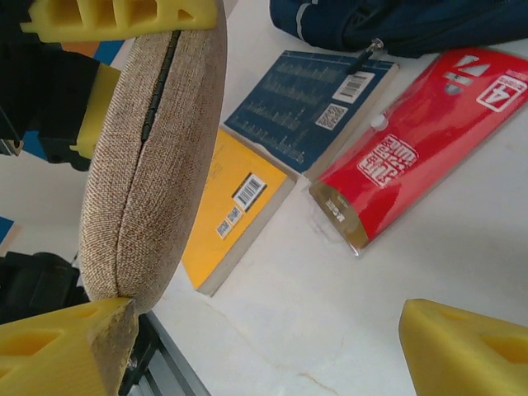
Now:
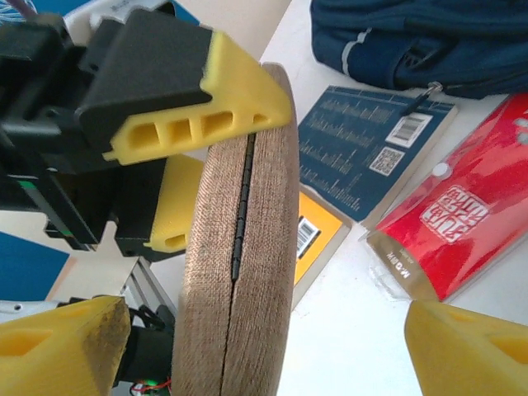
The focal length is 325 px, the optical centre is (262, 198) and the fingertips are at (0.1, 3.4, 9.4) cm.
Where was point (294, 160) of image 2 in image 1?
[215, 60]
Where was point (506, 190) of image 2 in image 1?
[433, 137]
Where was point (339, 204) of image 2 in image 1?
[285, 158]
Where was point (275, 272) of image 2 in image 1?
[182, 139]
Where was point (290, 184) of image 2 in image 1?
[207, 76]
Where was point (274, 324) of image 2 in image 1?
[176, 178]
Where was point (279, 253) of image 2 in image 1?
[188, 126]
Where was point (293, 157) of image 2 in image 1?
[214, 57]
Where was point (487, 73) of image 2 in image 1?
[423, 28]
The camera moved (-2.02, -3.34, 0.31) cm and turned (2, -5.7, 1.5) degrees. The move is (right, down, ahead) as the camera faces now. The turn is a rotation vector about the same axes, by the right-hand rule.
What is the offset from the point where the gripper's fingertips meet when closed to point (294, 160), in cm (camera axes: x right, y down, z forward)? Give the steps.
Same point in image 1: (215, 60)
Lens distortion: small
Corrected for the turn = (215, 60) rotated by (-2, 5.7, -1.5) degrees = (245, 75)
Disparity in y = 75 - 160 = -85 px
Pixels from centre = 75 - 198 = -123 px
Depth = (focal length * move down - pixels from centre * move ahead) / disparity = (325 * (-3.34) - (-123) * 0.31) / (-85) = (-1085.5 - (-38.13)) / (-85) = -1047.37 / (-85) = 12.3 cm
Right of the camera = (x - centre x) * depth / focal length = (294 - 262) * 12.3 / 325 = 1.2 cm
Down from the camera = (y - centre y) * depth / focal length = (160 - 198) * 12.3 / 325 = -1.4 cm
Offset = (right, down, depth) - fingertips = (1.2, -1.4, 12.3) - (0.1, 3.4, 9.4) = (1.1, -4.8, 2.9) cm
Would closing now pinch that exact spot? no
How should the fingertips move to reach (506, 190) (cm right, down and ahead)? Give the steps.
Same point in image 1: (433, 137)
Lens distortion: small
Corrected for the turn = (433, 137) rotated by (-2, 5.7, -1.5) degrees = (474, 140)
Disparity in y = 140 - 190 = -50 px
Pixels from centre = 140 - 198 = -58 px
Depth = (focal length * move down - pixels from centre * move ahead) / disparity = (325 * (-3.34) - (-58) * 0.31) / (-50) = (-1085.5 - (-17.98)) / (-50) = -1067.52 / (-50) = 21.4 cm
Right of the camera: about 16.3 cm
Down from the camera: about -0.5 cm
Offset = (right, down, depth) - fingertips = (16.3, -0.5, 21.4) - (0.1, 3.4, 9.4) = (16.2, -3.9, 12.0) cm
Would closing now pinch that exact spot? no
